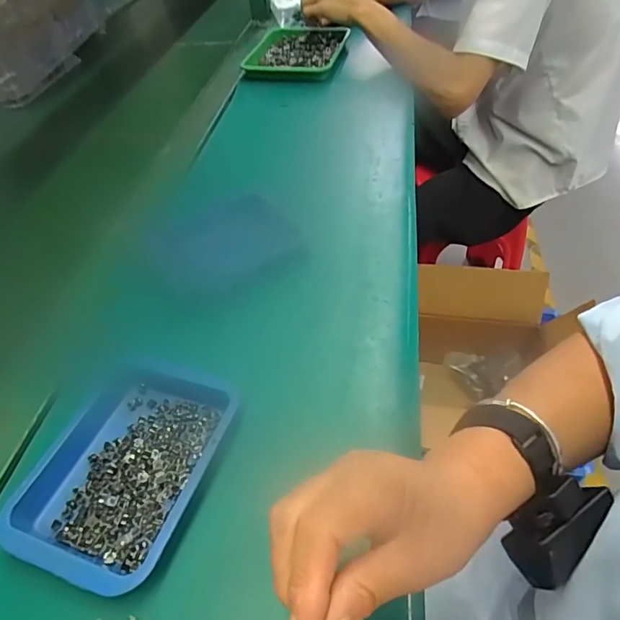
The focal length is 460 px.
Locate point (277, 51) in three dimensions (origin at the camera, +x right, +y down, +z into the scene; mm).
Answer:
(-63, -498, 893)

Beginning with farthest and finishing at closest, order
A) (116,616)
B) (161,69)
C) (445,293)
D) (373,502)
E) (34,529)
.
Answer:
(445,293) → (161,69) → (34,529) → (116,616) → (373,502)

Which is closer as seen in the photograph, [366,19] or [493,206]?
[366,19]

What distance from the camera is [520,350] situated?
1140mm

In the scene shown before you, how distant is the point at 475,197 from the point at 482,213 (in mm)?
40

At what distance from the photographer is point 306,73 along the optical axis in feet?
2.629

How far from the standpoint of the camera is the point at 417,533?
0.672 feet

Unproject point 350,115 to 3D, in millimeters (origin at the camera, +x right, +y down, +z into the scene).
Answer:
(59, -288, 687)

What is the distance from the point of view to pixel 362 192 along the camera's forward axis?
577 mm

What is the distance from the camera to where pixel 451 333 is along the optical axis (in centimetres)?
117.2

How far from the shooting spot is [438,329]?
1173 mm

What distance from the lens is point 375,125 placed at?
657mm

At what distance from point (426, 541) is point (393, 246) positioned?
32.8 cm

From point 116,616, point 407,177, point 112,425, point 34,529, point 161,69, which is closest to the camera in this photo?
point 116,616

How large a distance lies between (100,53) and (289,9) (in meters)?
0.441

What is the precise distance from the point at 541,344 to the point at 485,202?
0.382 m

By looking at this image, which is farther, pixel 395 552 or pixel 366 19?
pixel 366 19

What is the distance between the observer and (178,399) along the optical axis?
381 millimetres

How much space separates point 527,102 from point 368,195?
1.881ft

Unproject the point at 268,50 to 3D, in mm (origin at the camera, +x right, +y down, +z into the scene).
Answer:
(-80, -498, 889)

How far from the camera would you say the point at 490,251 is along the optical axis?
1495 mm

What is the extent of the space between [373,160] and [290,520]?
52.3 cm

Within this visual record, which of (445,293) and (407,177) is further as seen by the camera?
(445,293)
